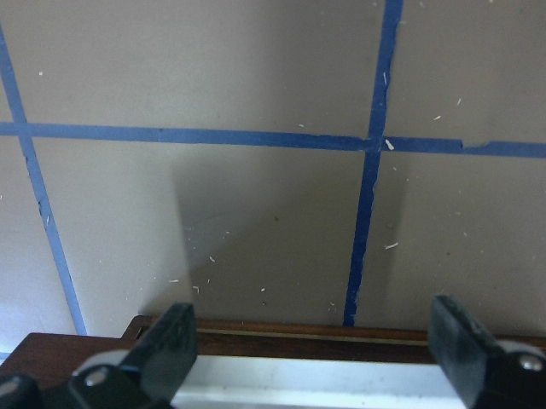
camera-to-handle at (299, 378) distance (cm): 15
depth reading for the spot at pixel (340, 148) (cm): 26
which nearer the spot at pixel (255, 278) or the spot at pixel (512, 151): spot at pixel (512, 151)
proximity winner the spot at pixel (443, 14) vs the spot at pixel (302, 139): spot at pixel (443, 14)
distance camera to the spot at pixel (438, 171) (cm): 26
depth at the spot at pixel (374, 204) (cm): 28
